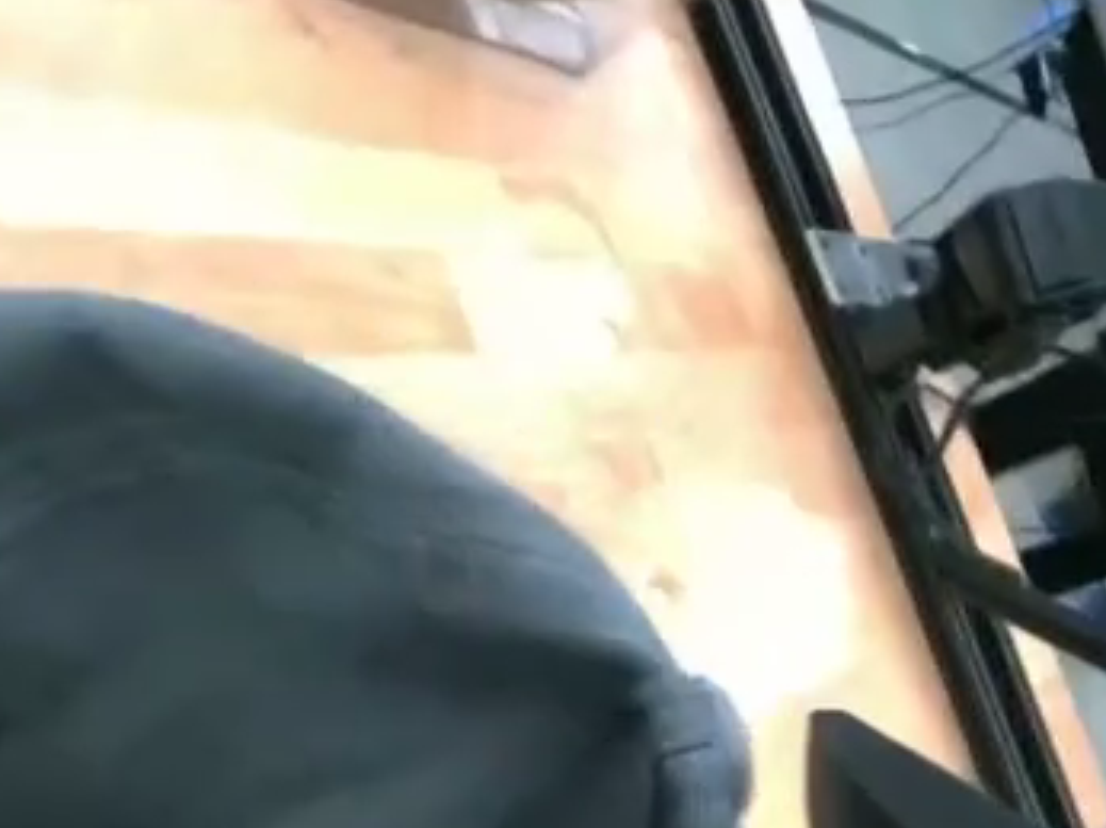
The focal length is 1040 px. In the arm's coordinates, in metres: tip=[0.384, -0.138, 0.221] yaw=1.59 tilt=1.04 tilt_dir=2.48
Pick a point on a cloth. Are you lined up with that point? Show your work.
Cloth: pixel (196, 545)
Spot straight below the gripper: (410, 799)
Error right in the picture ≈ -0.030 m
Error up in the picture ≈ 0.033 m
Picture right, in the arm's axes = (cos(yaw), sin(yaw)) = (cos(1.59), sin(1.59)) = (-0.019, 1.000)
Picture up, in the arm's axes = (-sin(yaw), cos(yaw)) = (-1.000, -0.019)
Move = error right × picture right + error up × picture up = -0.030 × (-0.019, 1.000) + 0.033 × (-1.000, -0.019) = (-0.032, -0.031) m
New position = tip + move = (0.384, -0.138) + (-0.032, -0.031) = (0.352, -0.169) m
Length of the move = √((-0.032)² + (-0.031)²) = 0.045 m
Lined up (within 0.02 m)? 0.045 ≥ 0.02, so no
